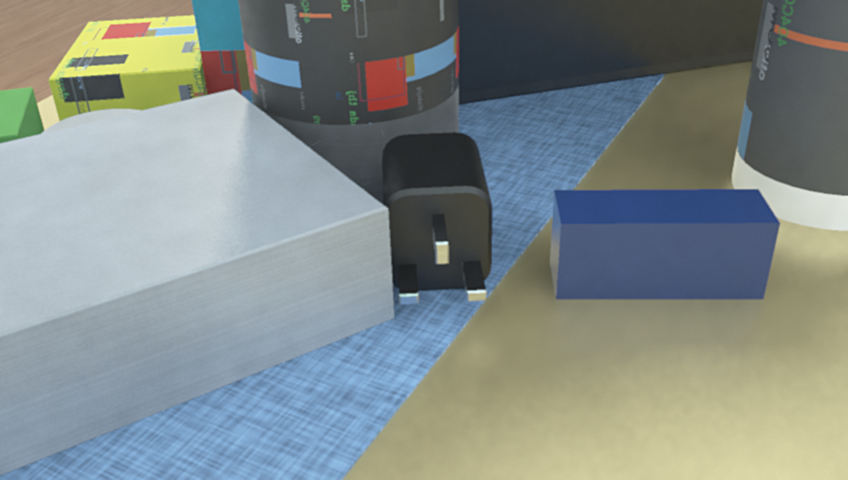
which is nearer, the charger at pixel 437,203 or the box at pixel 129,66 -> the charger
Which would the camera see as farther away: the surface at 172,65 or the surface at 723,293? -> the surface at 172,65
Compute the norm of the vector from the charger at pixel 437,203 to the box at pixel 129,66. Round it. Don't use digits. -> twenty-two centimetres
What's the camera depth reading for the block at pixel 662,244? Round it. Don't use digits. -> twenty-eight centimetres
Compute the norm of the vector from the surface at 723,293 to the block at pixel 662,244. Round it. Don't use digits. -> three centimetres
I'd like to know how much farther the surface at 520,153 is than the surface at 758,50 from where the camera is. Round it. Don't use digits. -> six centimetres
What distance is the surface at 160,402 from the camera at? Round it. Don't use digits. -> twenty-five centimetres
